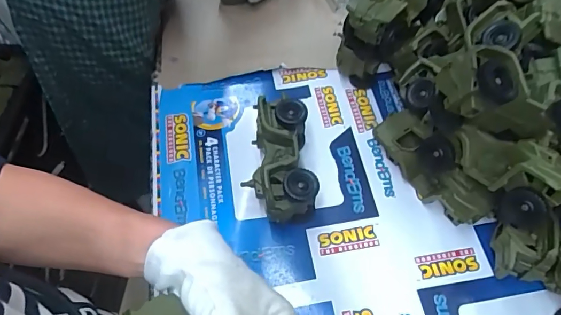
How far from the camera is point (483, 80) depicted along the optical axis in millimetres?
420

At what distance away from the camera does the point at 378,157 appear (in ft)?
2.03

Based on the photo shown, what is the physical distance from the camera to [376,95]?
2.200 ft

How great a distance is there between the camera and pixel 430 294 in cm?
51.3

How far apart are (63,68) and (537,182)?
68.5 cm

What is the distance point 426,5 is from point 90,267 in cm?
56.4

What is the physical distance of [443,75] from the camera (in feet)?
1.47

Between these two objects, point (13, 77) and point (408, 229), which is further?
point (13, 77)

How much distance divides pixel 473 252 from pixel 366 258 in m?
0.14

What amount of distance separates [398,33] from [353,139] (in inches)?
6.50

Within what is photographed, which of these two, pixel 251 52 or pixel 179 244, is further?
pixel 251 52

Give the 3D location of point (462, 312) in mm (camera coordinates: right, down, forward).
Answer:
(219, 186, 503)

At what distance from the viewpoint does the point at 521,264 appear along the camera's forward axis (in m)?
0.48

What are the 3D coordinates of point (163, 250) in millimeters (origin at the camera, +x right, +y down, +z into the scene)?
(-84, 67, 299)

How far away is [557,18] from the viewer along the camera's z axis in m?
0.58

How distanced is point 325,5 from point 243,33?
0.544ft

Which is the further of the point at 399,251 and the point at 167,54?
the point at 167,54

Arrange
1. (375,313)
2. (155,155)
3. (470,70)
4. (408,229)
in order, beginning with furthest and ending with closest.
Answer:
(155,155)
(408,229)
(375,313)
(470,70)

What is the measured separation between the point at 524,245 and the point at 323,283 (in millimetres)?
236

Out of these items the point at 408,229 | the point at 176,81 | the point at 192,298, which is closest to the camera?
the point at 192,298

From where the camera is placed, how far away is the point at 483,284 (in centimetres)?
52.0

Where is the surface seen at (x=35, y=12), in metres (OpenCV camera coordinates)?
(-0.342, -0.203, 0.583)

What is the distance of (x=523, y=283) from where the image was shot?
0.52 metres
